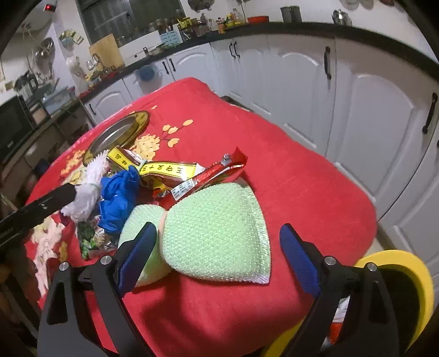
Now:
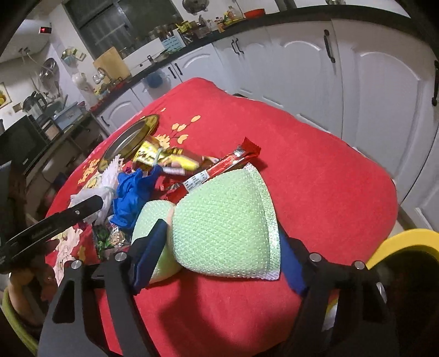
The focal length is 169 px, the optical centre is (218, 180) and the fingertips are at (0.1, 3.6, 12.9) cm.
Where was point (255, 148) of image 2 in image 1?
[242, 158]
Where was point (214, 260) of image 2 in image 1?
[209, 263]
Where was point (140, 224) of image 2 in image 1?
[129, 227]
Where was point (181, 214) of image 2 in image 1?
[174, 219]
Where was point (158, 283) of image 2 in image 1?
[146, 286]
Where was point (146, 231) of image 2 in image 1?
[133, 234]
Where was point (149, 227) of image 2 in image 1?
[137, 230]
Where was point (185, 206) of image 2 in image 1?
[179, 212]
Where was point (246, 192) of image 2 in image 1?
[239, 202]
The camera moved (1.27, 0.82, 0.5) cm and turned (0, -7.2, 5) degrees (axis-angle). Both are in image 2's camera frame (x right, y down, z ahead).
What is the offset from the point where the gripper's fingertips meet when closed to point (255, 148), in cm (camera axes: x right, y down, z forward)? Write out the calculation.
Same point in image 1: (242, 158)
Lens distortion: small
With the camera's turn undone = (242, 158) rotated by (0, 7.2, -5) degrees = (262, 154)
Shift in x = 262 - 255 = 7 px, too small to triangulate
Estimated depth ≈ 14.8 cm
Right of the camera = (x - centre x) · depth / focal length = (255 - 218) · 14.8 / 169 = 3.2 cm
Down from the camera = (y - centre y) · depth / focal length = (148 - 180) · 14.8 / 169 = -2.8 cm
Offset = (right, down, depth) - fingertips = (3.2, -2.8, 14.8) - (0.1, 3.6, 12.9) = (3.1, -6.4, 1.9) cm
If I closed now, would that point be between the fingertips? no
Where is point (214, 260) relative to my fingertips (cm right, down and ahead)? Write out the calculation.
Same point in image 1: (209, 263)
Lens distortion: small
With the camera's turn undone = (209, 263) rotated by (0, 7.2, -5) degrees = (238, 263)
Shift in x = 238 - 214 = 24 px
Pixels from centre = 238 - 218 = 20 px
Depth = (focal length · move right - pixels from centre · move ahead) / shift = (169 · 1.27 - 20 · 0.5) / 24 = (214.63 - 10) / 24 = 204.63 / 24 = 8.5 cm
Right of the camera ≈ -0.2 cm
Down from the camera ≈ 4.4 cm
Offset = (right, down, depth) - fingertips = (-0.2, 4.4, 8.5) - (0.1, 3.6, 12.9) = (-0.3, 0.8, -4.4) cm
If I closed now, would that point be between the fingertips? maybe
